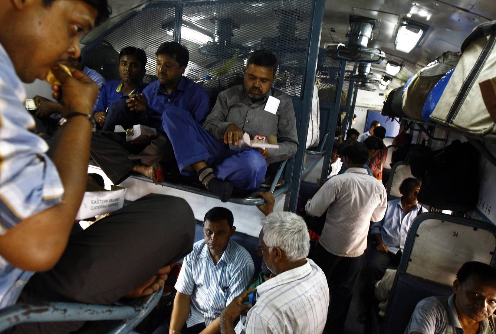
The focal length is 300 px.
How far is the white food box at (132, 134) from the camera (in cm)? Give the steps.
Opposite edges: (114, 132), (156, 130)
True size ≈ 34.9 cm
Size in the image = √((156 - 114)² + (132 - 130)²) = 42 px
Distance = focal length · true size / size in the image = 300 · 34.9 / 42 = 249.3 cm
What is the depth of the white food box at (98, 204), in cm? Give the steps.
Opposite edges: (76, 219), (125, 188)
True size ≈ 21.7 cm
Size in the image = √((125 - 76)² + (219 - 188)²) = 58 px
Distance = focal length · true size / size in the image = 300 · 21.7 / 58 = 112.2 cm
